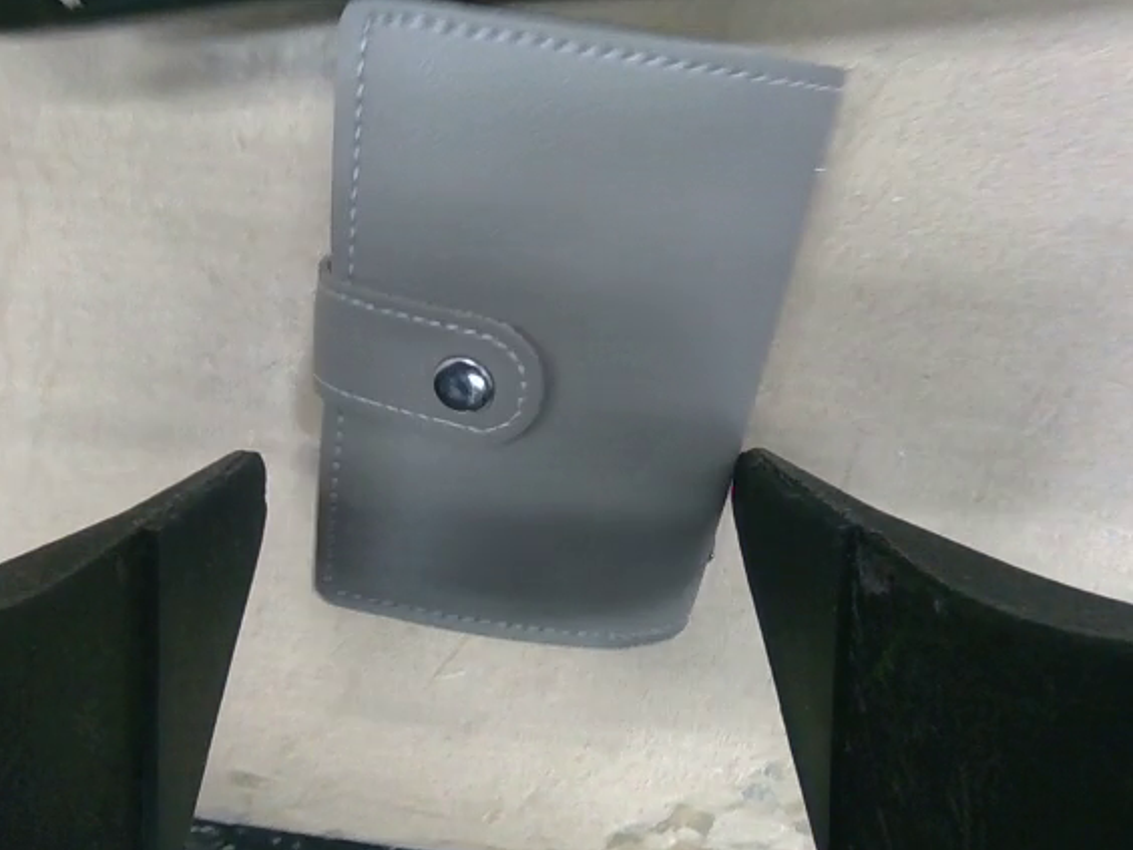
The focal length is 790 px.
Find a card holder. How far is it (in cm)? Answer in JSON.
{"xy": [573, 201], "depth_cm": 12.0}
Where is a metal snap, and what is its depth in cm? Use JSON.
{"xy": [465, 384], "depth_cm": 13.1}
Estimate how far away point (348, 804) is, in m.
0.211
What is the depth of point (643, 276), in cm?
12.4
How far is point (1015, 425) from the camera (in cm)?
15.5
